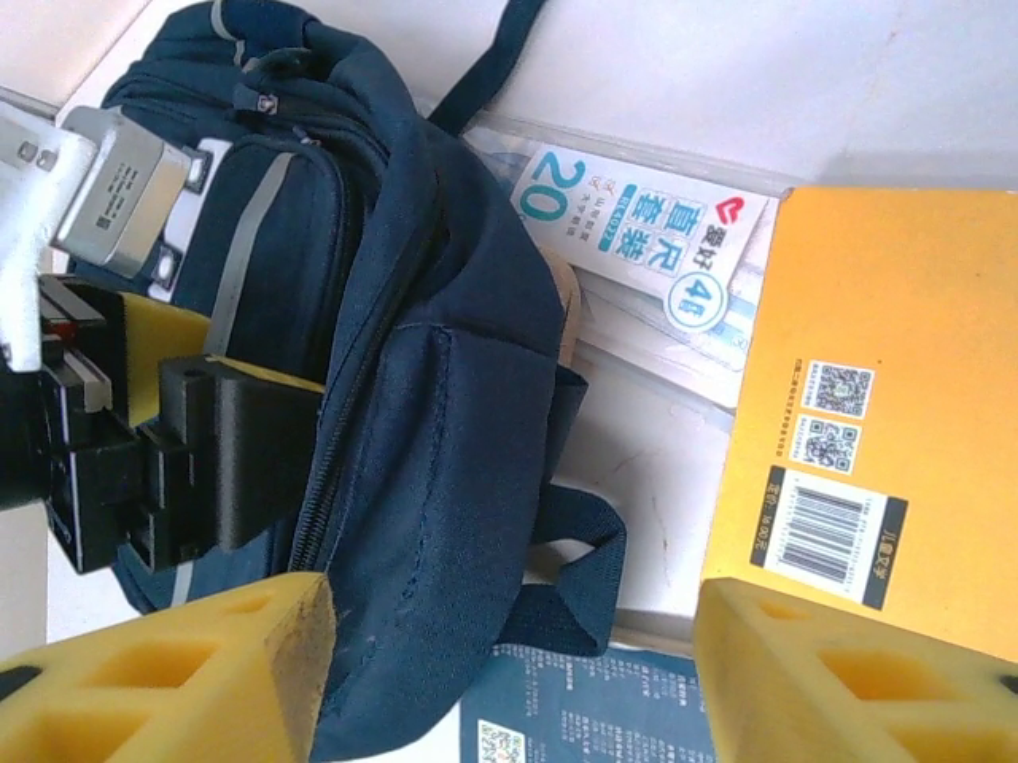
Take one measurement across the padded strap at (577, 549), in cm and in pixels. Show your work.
True size ≈ 6.2 cm
Edge pixels: (551, 649), (592, 494)
Apparent size = √((592 - 551)² + (649 - 494)²) = 160 px
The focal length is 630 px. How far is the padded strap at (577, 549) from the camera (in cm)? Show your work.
Depth = focal length · true size / apparent size = 630 · 6.2 / 160 = 24.4 cm
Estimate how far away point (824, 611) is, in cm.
7.9
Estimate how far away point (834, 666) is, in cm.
7.0
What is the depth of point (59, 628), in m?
0.59
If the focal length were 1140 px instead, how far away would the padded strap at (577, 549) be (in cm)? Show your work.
Depth = focal length · true size / apparent size = 1140 · 6.2 / 160 = 44.2 cm
